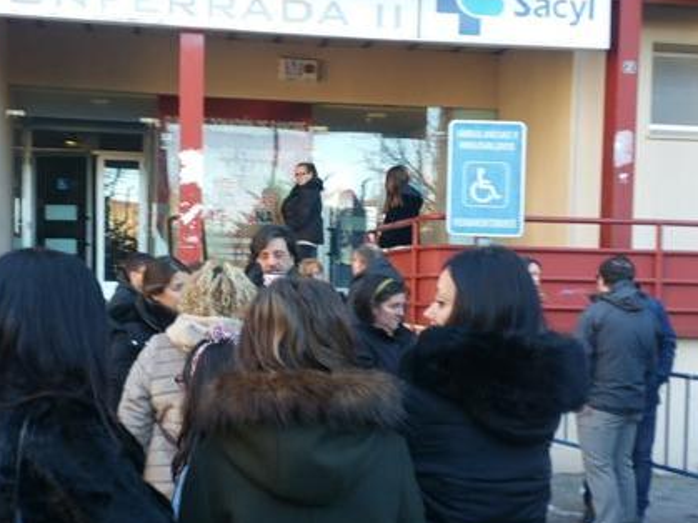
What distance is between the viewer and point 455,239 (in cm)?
1310

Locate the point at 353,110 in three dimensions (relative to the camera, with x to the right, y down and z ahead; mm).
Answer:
(69, -2149, 14097)

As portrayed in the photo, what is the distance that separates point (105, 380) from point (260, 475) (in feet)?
1.41

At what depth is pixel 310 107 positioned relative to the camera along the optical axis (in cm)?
1394

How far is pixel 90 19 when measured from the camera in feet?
33.1

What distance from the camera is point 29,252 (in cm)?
234

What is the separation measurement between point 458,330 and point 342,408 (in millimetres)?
615

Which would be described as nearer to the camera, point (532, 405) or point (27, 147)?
point (532, 405)

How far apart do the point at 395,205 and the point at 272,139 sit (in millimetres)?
2944

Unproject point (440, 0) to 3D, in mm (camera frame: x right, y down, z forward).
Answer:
(1008, -2873, 10950)

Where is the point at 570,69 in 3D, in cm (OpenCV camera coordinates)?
(272, -236, 1224)

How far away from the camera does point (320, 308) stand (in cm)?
251

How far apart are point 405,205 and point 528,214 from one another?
7.82 ft

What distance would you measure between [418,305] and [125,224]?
18.6 ft

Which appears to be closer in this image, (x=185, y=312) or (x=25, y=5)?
(x=185, y=312)

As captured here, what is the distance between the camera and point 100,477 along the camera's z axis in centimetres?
211

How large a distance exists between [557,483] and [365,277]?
4697 mm

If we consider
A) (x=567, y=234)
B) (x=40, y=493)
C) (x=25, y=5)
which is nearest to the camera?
(x=40, y=493)

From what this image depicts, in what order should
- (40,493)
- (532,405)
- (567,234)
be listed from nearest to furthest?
(40,493) < (532,405) < (567,234)

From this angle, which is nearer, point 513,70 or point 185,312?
point 185,312

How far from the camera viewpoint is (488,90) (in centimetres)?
1419

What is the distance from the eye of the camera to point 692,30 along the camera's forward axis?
1236 centimetres

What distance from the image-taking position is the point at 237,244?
13.9m
